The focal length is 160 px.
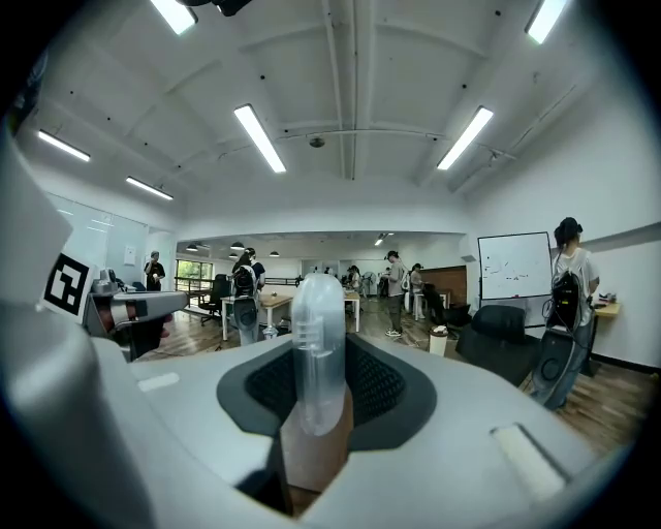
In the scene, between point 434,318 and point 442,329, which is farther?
point 434,318

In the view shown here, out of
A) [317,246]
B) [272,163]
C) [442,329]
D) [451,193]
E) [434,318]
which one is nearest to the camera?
[442,329]

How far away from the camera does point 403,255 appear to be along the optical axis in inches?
209.80

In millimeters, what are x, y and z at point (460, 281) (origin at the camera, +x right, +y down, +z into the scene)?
(3357, 550, 3357)

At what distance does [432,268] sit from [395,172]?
343.0 centimetres

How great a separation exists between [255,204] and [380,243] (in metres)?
4.24

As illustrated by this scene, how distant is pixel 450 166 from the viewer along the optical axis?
7.800ft

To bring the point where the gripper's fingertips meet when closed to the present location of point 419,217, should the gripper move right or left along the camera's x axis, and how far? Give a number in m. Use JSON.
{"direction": "right", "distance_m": 1.908}

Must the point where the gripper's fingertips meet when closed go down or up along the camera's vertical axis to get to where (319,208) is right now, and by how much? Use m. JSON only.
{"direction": "up", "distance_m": 1.185}

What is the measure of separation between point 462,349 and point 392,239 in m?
5.18

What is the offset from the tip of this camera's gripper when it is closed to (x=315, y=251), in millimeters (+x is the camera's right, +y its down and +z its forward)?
(-565, -380, 5549)

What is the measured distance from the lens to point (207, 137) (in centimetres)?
193.7

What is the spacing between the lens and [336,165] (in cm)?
302.1

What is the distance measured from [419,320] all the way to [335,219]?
3168 mm

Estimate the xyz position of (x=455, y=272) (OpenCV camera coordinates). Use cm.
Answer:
(337.0, 31.8, 354.0)

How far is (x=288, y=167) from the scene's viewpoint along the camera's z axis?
3042 mm

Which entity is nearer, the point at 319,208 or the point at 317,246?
the point at 319,208

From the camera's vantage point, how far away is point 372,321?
368.6 cm

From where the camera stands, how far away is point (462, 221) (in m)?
2.88

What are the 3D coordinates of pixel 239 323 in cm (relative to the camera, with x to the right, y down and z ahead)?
(-121.8, 84.0, 180.3)

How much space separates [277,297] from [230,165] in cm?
306.4

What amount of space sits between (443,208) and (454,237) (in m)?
1.11

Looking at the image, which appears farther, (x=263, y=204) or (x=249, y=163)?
(x=263, y=204)

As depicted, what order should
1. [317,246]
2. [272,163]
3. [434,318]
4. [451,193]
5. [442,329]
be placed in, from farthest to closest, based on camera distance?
[317,246] > [451,193] > [434,318] > [272,163] > [442,329]

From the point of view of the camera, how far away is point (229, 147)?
7.534ft

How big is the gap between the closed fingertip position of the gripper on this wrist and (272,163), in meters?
2.52

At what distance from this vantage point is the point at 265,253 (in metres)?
5.81
